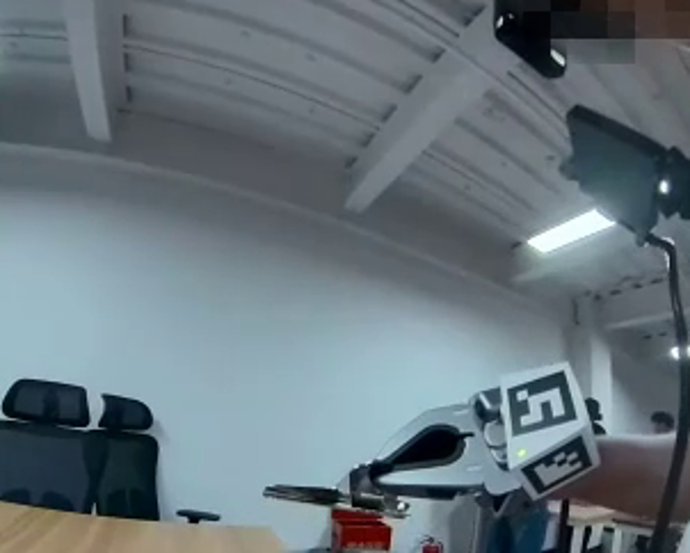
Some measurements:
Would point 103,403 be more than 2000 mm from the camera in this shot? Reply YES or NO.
NO
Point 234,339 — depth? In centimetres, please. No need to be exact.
It's 165 cm away.
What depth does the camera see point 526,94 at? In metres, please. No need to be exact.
It's 1.45 m away.
